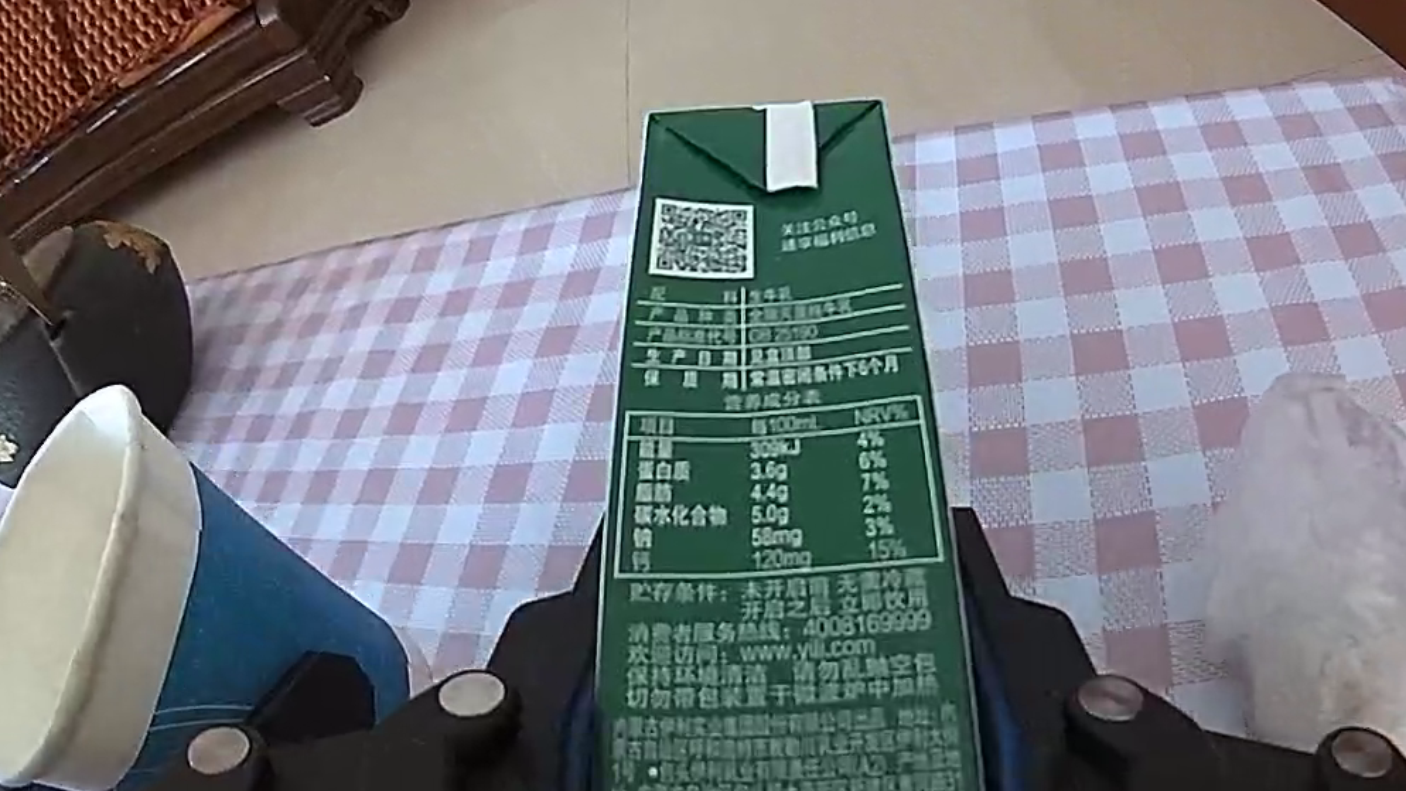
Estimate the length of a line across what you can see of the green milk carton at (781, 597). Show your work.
Physical span ≈ 3.7 cm
Edges: (600, 608), (958, 588)
Span in pixels = sqrt((958 - 600)^2 + (608 - 588)^2) = 359 px
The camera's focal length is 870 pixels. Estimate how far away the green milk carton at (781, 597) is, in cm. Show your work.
Depth = focal length * physical span / span in pixels = 870 * 3.7 / 359 = 9.0 cm
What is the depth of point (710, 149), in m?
0.132
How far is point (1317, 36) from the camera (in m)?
1.011
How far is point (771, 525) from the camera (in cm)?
9.2
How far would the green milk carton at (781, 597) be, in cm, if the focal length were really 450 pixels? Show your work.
Depth = focal length * physical span / span in pixels = 450 * 3.7 / 359 = 4.6 cm
